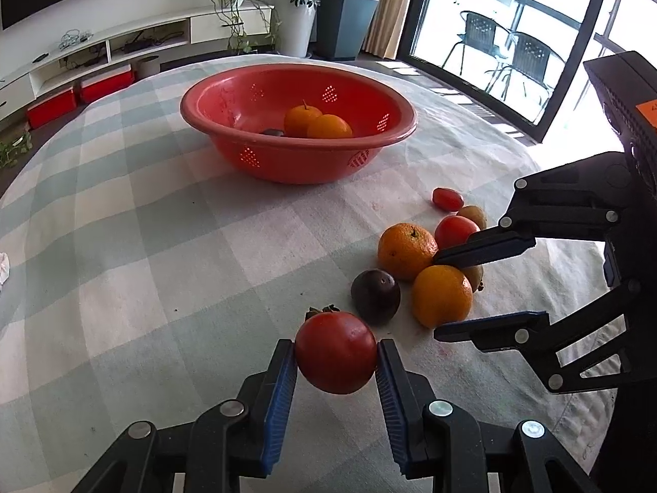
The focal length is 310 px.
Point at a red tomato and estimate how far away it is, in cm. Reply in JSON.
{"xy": [334, 346], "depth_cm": 10.6}
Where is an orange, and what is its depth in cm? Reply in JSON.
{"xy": [441, 289], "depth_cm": 16.2}
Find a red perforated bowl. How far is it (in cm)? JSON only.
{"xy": [233, 104], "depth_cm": 26.5}
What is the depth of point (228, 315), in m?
0.163
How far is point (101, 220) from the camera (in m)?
0.184
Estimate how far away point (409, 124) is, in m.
0.213
